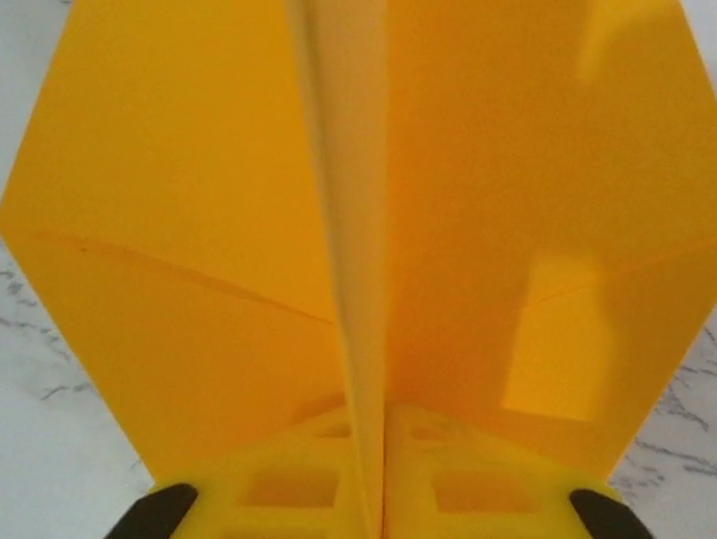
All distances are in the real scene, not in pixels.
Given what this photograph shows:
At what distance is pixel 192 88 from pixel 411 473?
2.35 inches

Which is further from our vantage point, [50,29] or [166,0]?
[50,29]

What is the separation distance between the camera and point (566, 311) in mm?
82

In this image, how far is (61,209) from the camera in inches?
3.21

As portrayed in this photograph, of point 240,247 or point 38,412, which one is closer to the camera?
point 240,247

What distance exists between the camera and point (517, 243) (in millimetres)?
80

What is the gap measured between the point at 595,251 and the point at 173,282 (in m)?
0.062

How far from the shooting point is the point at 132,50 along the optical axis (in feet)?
0.260

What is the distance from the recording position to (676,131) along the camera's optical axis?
3.06 inches

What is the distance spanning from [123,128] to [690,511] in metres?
0.130

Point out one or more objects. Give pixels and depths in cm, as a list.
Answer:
- paper plane (196, 219): 8.0 cm

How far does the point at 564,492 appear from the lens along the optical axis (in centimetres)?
6.3

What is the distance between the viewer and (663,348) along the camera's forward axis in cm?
8.4

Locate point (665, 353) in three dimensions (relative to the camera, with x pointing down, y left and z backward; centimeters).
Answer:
(1.3, -4.8, -8.4)

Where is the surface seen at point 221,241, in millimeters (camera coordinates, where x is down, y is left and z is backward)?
(-4, 20, -80)

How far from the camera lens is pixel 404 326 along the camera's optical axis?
3.29 inches

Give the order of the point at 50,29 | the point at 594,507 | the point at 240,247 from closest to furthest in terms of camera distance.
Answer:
the point at 594,507, the point at 240,247, the point at 50,29
